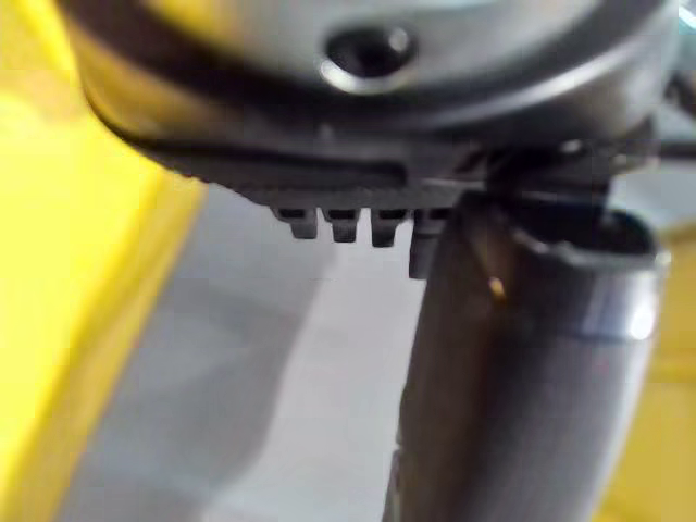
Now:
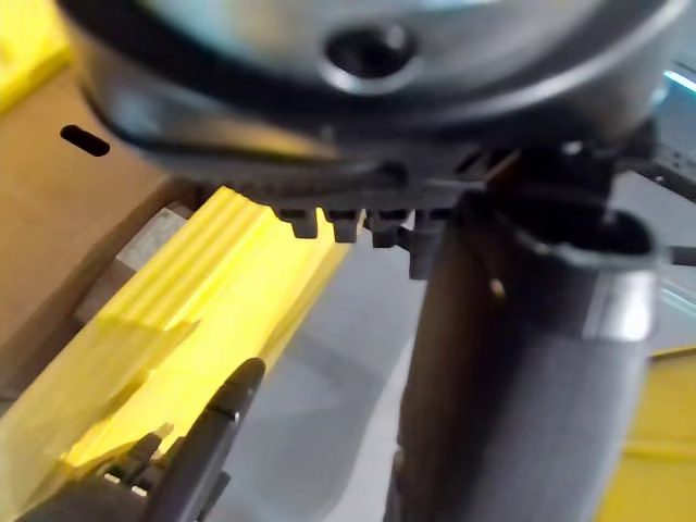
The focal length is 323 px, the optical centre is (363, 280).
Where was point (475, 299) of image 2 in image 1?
on the gripper
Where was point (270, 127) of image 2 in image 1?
on the gripper
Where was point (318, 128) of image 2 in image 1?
on the gripper
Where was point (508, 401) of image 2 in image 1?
on the gripper
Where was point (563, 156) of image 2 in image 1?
on the gripper
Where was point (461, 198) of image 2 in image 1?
on the gripper
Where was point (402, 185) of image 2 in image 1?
on the gripper
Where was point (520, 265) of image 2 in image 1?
on the gripper
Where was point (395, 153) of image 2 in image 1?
on the gripper
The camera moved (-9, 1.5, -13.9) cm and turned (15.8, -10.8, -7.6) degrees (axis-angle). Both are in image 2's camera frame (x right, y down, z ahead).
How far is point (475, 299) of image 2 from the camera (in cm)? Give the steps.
Match in image 1: it moves with the camera, so can't triangulate
Depth by eye ≈ 5.2 cm
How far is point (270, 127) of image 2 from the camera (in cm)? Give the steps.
Match in image 1: it moves with the camera, so can't triangulate
Depth by eye ≈ 4.7 cm
